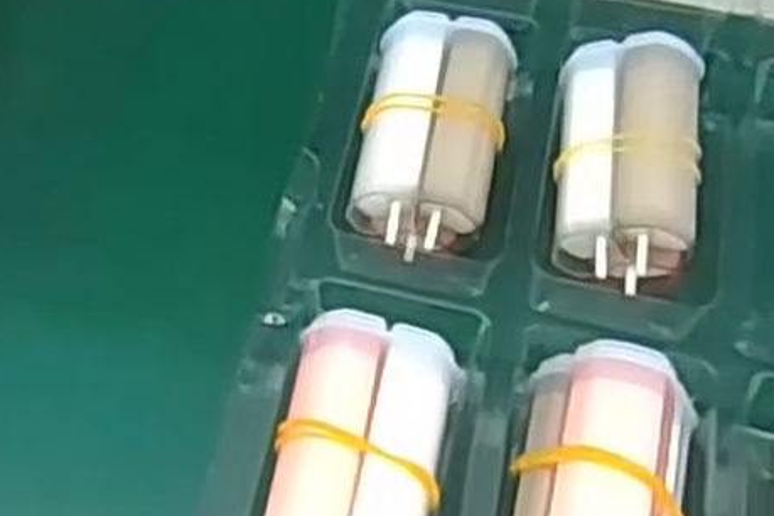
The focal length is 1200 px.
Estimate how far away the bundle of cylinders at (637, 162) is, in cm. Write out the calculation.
Endpoints: (633, 33), (630, 295)
Physical span ≈ 7.1 cm
Span in the image = √((633 - 630)² + (295 - 33)²) = 262 px
Distance = focal length × physical span / span in the image = 1200 × 7.1 / 262 = 32.5 cm
